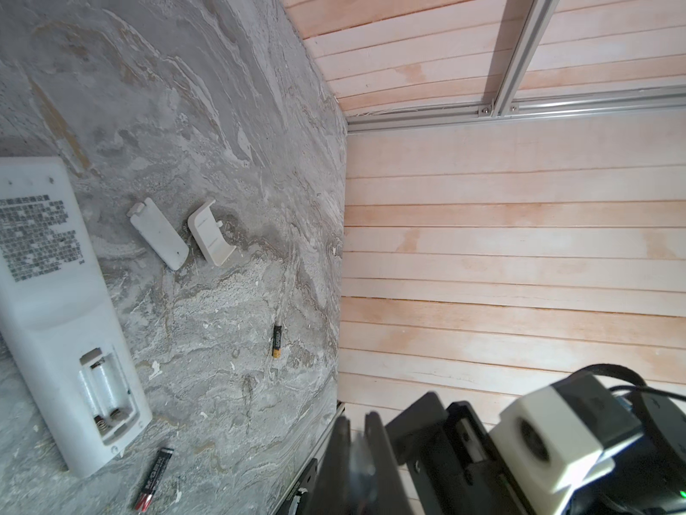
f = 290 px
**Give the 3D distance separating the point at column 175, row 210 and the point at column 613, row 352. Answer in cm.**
About 89.8 cm.

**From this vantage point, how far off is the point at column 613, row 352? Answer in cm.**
Roughly 63.7 cm.

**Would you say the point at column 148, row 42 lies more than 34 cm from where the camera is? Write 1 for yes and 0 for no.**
0

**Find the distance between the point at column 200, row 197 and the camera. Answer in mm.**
It's about 294 mm away.

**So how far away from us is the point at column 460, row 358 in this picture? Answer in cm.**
73.1 cm.

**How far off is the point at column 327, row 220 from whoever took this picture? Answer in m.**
Its depth is about 0.632 m.

